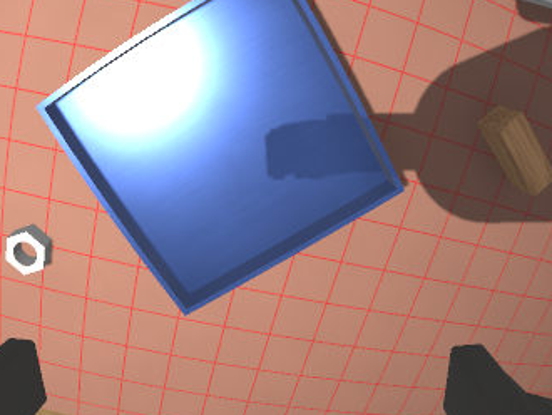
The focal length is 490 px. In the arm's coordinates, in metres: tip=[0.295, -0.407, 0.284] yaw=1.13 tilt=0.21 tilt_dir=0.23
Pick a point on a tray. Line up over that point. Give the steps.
Tray: pixel (224, 136)
Going straight down, the gripper lands at: (223, 130)
Gap right in the picture: about 0.001 m
Gap up in the picture: about -0.005 m
Picture right, in the arm's axes = (cos(yaw), sin(yaw)) = (cos(1.13), sin(1.13)) = (0.427, 0.904)
Picture up, in the arm's axes = (-sin(yaw), cos(yaw)) = (-0.904, 0.427)
Move = gap right * picture right + gap up * picture up = 0.001 * (0.427, 0.904) + (-0.005) * (-0.904, 0.427) = (0.005, -0.001) m
Goal = tip + move = (0.295, -0.407) + (0.005, -0.001) = (0.300, -0.408) m
Length of the move = sqrt(0.005^2 + (-0.001)^2) = 0.005 m
Already lined up (within 0.02 m)? 0.005 < 0.02, so yes
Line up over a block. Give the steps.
Block: pixel (517, 149)
Going straight down, the gripper lands at: (223, 130)
Gap right in the picture: about 0.255 m
Gap up in the picture: about -0.011 m
Picture right, in the arm's axes = (cos(yaw), sin(yaw)) = (cos(1.13), sin(1.13)) = (0.427, 0.904)
Picture up, in the arm's axes = (-sin(yaw), cos(yaw)) = (-0.904, 0.427)
Move = gap right * picture right + gap up * picture up = 0.255 * (0.427, 0.904) + (-0.011) * (-0.904, 0.427) = (0.119, 0.226) m
Goal = tip + move = (0.295, -0.407) + (0.119, 0.226) = (0.414, -0.181) m
Length of the move = sqrt(0.119^2 + 0.226^2) = 0.255 m
Already lined up (within 0.02 m)? 0.255 >= 0.02, so no
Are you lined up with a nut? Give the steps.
Nut: pixel (22, 256)
Going straight down, the gripper lands at: (223, 130)
Gap right in the picture: about -0.197 m
Gap up in the picture: about -0.106 m
Picture right, in the arm's axes = (cos(yaw), sin(yaw)) = (cos(1.13), sin(1.13)) = (0.427, 0.904)
Picture up, in the arm's axes = (-sin(yaw), cos(yaw)) = (-0.904, 0.427)
Move = gap right * picture right + gap up * picture up = -0.197 * (0.427, 0.904) + (-0.106) * (-0.904, 0.427) = (0.012, -0.223) m
Goal = tip + move = (0.295, -0.407) + (0.012, -0.223) = (0.307, -0.630) m
Length of the move = sqrt(0.012^2 + (-0.223)^2) = 0.223 m
Lined up (within 0.02 m)? 0.223 >= 0.02, so no
